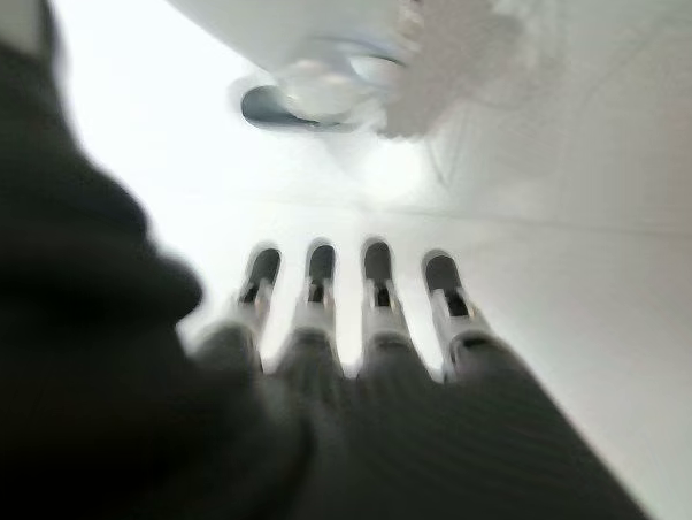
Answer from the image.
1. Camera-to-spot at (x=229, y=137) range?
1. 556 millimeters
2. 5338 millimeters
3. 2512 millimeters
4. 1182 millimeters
1. 556 millimeters
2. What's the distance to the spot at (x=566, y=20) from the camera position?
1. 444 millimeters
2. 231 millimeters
1. 444 millimeters
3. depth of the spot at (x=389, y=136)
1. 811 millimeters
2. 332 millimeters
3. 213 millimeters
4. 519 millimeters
4. 519 millimeters
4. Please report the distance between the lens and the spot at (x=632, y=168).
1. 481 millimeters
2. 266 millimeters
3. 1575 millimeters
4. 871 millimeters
1. 481 millimeters
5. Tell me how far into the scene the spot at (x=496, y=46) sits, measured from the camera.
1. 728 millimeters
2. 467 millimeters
2. 467 millimeters
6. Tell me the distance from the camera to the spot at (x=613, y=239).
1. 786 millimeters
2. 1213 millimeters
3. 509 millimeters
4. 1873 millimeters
3. 509 millimeters
